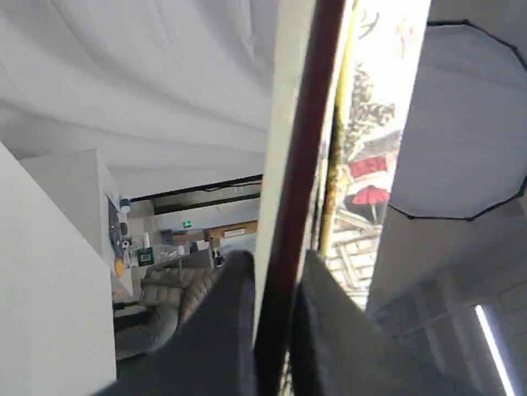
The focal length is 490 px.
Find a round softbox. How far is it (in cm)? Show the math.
Pixel: (474, 149)
Endpoints: (459, 218), (499, 39)
Span in pixels = sqrt((499 - 459)**2 + (218 - 39)**2) = 183 px
Physical span ~ 80.2 cm
Distance = focal length * physical span / span in pixels = 490 * 80.2 / 183 = 214.7 cm
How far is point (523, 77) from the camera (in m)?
2.127
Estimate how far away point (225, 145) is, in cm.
228.0
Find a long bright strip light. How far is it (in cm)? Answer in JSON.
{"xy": [479, 308], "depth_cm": 470.1}
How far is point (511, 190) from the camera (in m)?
2.043
